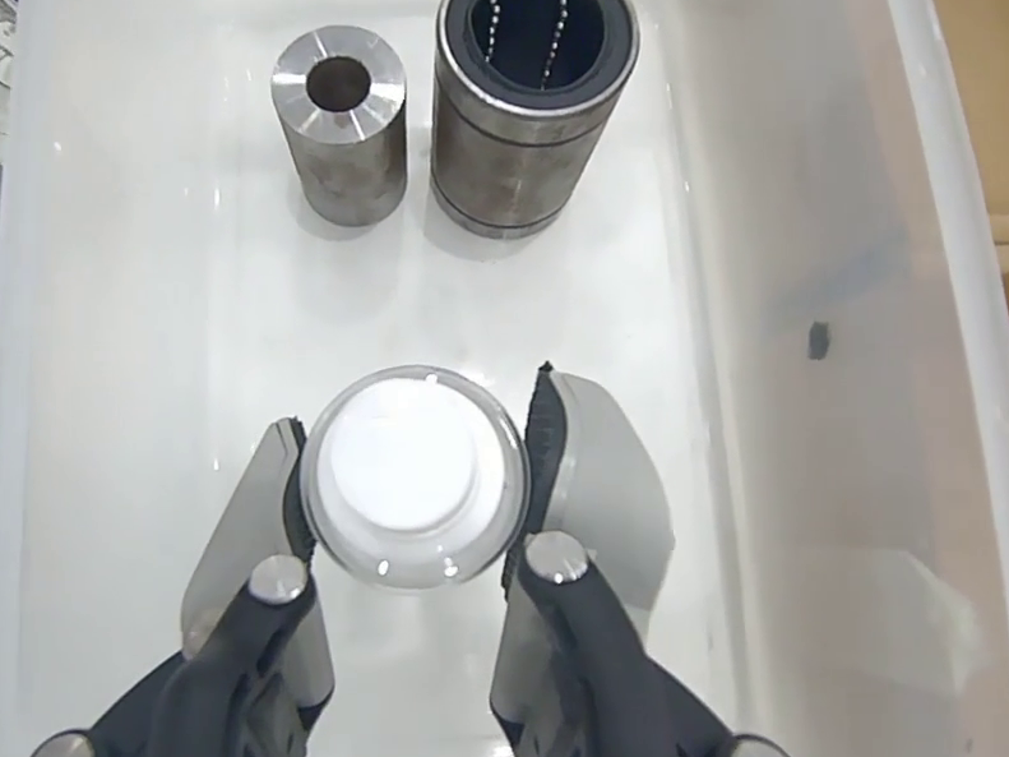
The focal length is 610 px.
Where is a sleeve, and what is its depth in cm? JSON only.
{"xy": [339, 128], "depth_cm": 16.7}
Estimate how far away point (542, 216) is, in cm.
20.4
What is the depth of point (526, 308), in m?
0.21
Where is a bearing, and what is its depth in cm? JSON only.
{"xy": [531, 106], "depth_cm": 14.8}
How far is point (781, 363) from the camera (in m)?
0.18
